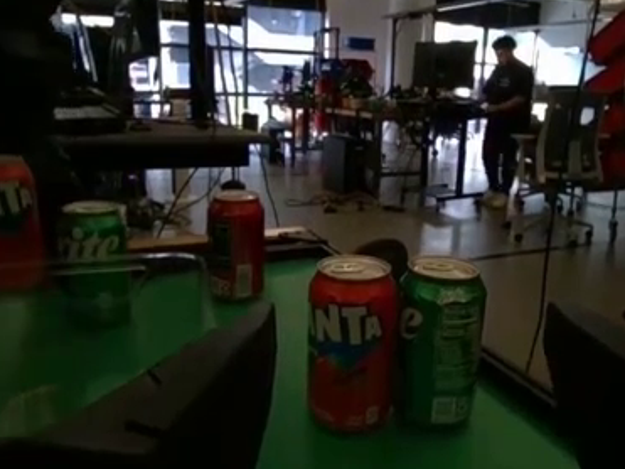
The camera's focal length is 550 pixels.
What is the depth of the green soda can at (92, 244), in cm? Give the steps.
Real size: about 12.5 cm
Endpoints: (89, 200), (100, 323)
Apparent size = sqrt((100 - 89)^2 + (323 - 200)^2) = 123 px
Distance = focal length * real size / apparent size = 550 * 12.5 / 123 = 55.9 cm
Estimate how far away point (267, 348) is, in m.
0.095
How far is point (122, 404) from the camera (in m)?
0.065
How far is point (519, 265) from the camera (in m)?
3.504
